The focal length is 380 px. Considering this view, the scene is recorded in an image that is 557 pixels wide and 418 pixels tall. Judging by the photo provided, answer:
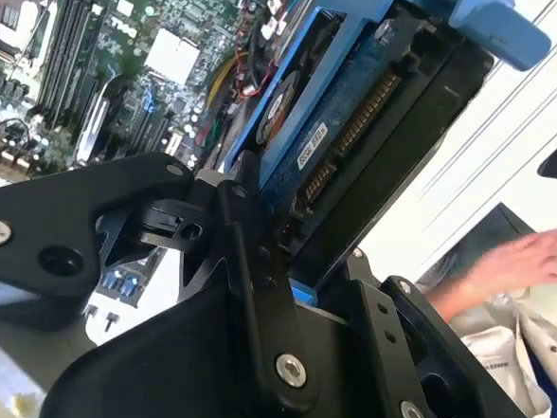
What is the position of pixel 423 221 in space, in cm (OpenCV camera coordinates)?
(19.8, 1.7, 51.5)

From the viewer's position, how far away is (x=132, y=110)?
0.41m

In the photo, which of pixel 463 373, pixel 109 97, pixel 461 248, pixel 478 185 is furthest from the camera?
pixel 461 248

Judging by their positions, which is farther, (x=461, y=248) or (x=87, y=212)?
(x=461, y=248)

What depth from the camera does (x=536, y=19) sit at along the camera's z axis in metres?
0.39

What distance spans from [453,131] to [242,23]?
0.27 meters

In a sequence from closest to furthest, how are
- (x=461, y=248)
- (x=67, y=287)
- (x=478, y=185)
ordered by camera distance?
(x=67, y=287) → (x=478, y=185) → (x=461, y=248)

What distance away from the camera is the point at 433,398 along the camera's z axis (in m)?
0.10

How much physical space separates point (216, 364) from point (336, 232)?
5.3 cm

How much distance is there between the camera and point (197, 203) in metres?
0.11

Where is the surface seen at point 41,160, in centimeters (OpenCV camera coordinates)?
(-28.4, -5.8, 43.7)

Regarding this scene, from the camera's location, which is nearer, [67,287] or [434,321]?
[67,287]

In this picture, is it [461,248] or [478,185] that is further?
[461,248]

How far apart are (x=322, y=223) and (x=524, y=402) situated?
79.5 cm

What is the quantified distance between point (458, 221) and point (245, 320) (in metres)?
0.51

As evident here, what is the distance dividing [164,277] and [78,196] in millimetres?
289

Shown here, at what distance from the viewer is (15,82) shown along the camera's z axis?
0.39 metres

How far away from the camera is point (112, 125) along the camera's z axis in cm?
42.0

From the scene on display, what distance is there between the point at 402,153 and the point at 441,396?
0.06 meters

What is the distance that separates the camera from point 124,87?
393mm

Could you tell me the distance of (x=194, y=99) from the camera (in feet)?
1.33

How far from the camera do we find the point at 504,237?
769 mm

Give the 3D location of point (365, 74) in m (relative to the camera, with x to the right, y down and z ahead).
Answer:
(0.023, -0.036, 0.100)
